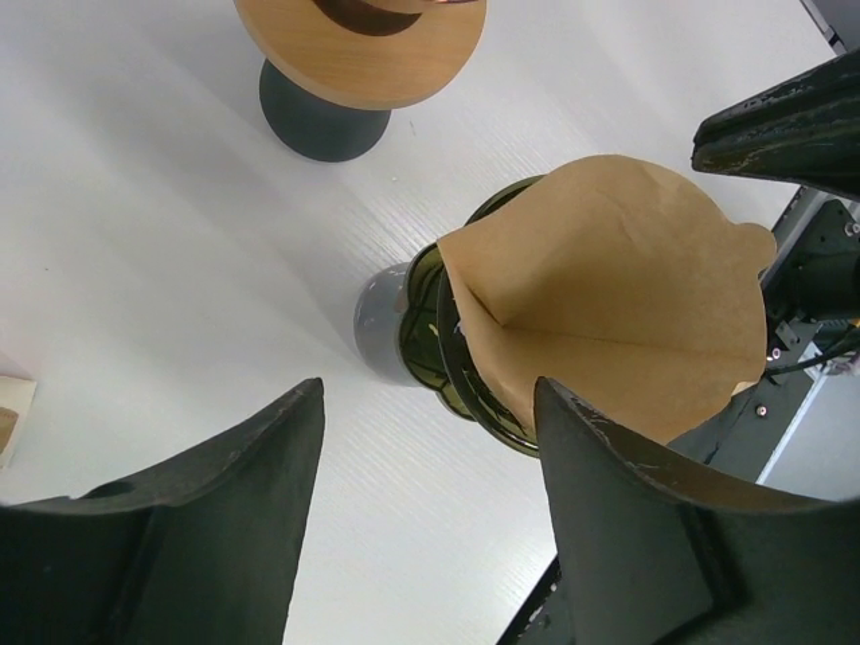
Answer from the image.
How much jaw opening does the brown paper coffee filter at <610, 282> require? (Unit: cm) 10.3 cm
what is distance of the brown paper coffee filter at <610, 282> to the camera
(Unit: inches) 8.0 in
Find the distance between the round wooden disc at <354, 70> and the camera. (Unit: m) 0.237 m
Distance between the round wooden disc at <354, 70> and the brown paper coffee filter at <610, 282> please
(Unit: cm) 14.8 cm
